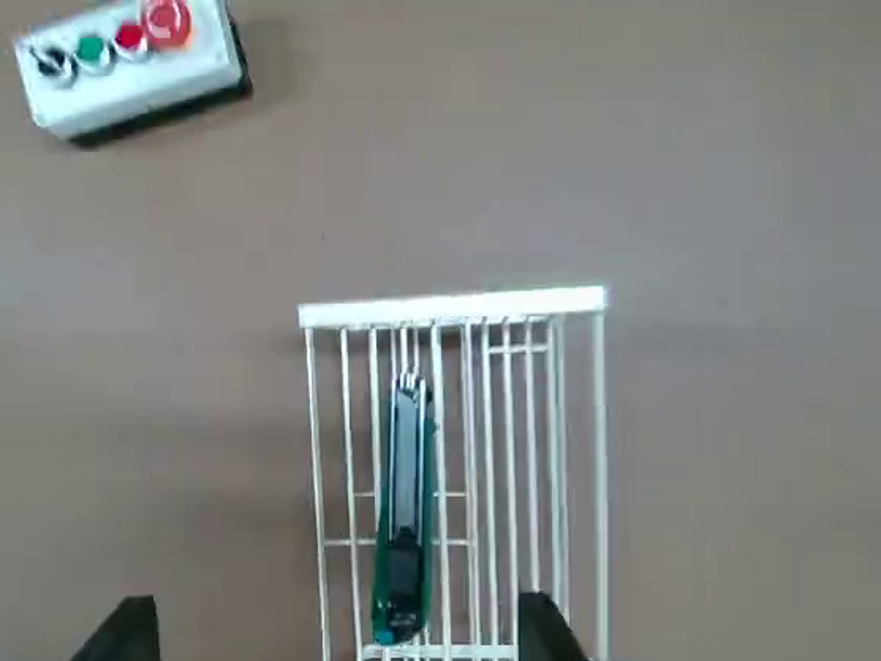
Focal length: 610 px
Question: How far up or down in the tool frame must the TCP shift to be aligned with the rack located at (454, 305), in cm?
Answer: 7.5 up

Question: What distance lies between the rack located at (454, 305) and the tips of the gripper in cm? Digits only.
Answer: 22.2

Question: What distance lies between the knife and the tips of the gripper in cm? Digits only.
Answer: 23.4

